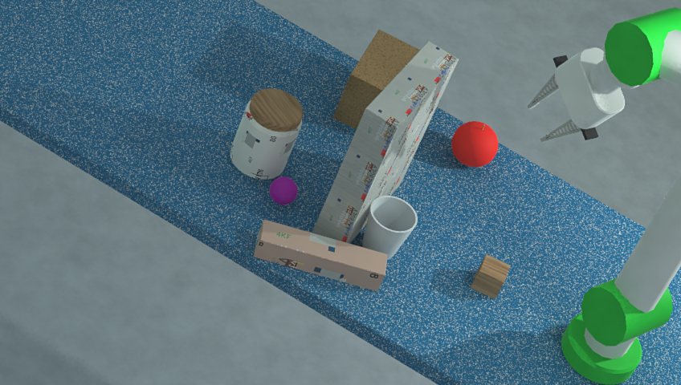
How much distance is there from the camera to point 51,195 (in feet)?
12.744

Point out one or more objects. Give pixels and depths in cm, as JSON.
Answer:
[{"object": "box", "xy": [385, 143], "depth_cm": 277.9}, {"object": "cup", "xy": [389, 224], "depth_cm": 297.9}]

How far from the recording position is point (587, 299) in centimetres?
287.3

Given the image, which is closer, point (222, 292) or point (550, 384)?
point (550, 384)

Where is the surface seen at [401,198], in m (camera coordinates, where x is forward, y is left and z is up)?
(3.068, -0.095, -0.009)

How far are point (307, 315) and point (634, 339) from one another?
3.426 ft

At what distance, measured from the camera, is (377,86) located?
3.080 metres

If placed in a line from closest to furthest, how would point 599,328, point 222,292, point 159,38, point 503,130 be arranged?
point 599,328 → point 159,38 → point 222,292 → point 503,130

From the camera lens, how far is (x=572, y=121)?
2862 millimetres

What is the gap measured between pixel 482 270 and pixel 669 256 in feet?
1.046

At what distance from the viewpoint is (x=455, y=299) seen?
116.23 inches

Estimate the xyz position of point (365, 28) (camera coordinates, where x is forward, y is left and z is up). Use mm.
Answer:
(4534, -59, 380)

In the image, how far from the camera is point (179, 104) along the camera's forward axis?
3063 millimetres

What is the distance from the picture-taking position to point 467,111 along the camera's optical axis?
4.441 metres

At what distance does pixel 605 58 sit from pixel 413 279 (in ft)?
1.558

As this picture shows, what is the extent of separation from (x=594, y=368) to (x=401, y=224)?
361 millimetres

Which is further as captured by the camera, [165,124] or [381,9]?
[381,9]

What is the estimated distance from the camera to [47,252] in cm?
378.0
